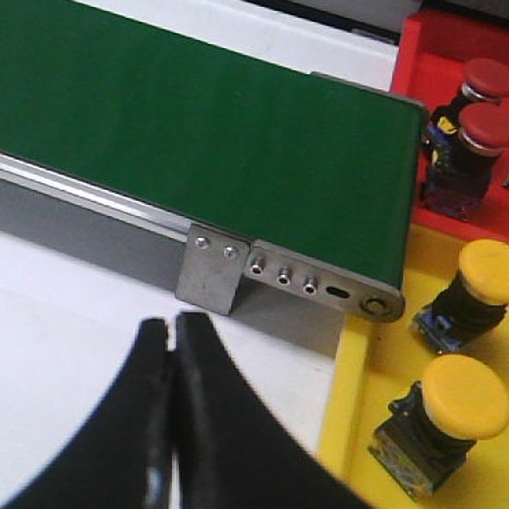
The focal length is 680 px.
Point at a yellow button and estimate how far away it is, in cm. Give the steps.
Location: (468, 406)
Edge pixels: (460, 356), (471, 438)
Size in the image = sqrt((471 - 460)^2 + (438 - 356)^2) = 83 px
Real size: about 3.5 cm
Depth = focal length * real size / size in the image = 680 * 3.5 / 83 = 28.7 cm
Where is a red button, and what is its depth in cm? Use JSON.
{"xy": [493, 79], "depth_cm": 44.6}
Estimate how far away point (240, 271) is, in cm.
36.0
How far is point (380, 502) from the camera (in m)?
0.332
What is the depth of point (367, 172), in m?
0.387
